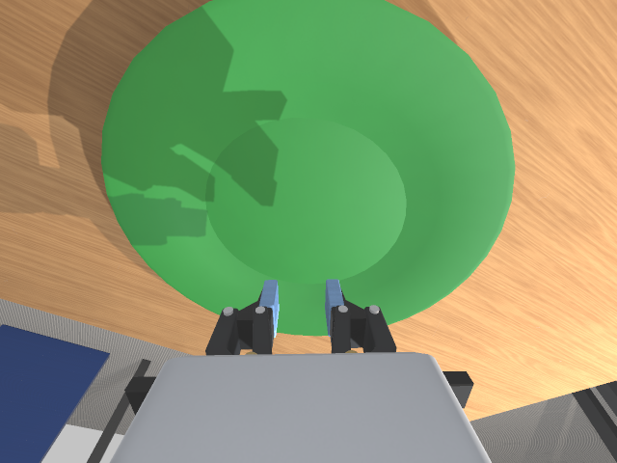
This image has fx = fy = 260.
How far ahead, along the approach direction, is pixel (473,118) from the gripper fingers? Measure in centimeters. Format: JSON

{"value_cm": 0.9}

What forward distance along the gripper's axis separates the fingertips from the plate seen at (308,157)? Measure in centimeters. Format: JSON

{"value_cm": 3.9}

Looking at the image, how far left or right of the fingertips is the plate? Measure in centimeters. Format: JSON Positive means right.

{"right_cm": 0.4}

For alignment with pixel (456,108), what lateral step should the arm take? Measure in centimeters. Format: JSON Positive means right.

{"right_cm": 7.4}

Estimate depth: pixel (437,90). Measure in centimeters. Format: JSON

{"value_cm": 12.0}

